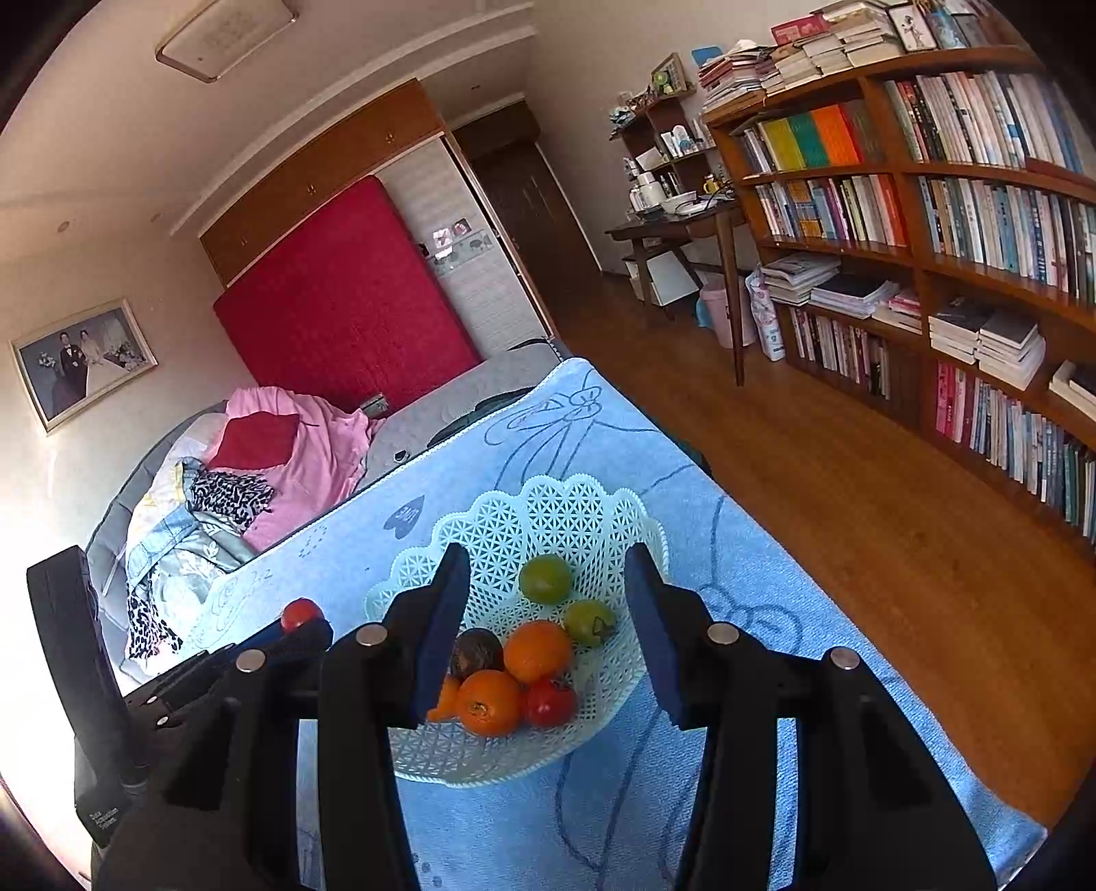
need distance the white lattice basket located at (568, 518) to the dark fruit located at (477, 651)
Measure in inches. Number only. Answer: 4.4
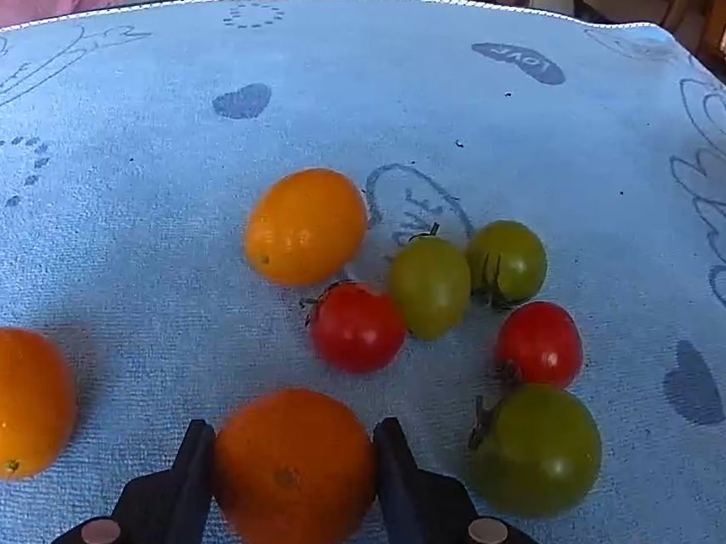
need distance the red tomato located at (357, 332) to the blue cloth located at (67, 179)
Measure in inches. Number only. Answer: 6.0
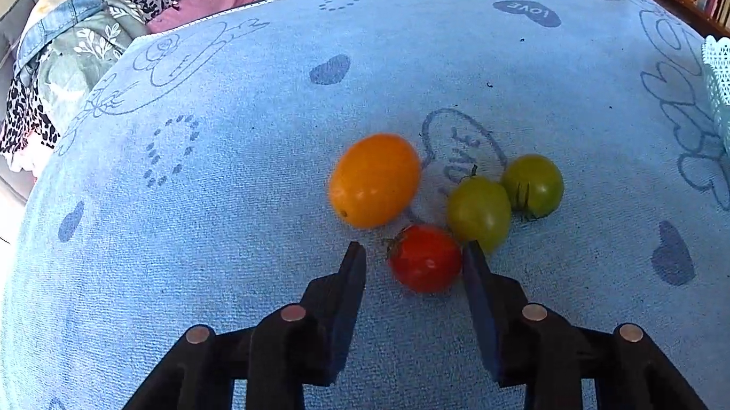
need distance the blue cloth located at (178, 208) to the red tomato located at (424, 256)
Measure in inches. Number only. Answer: 5.6
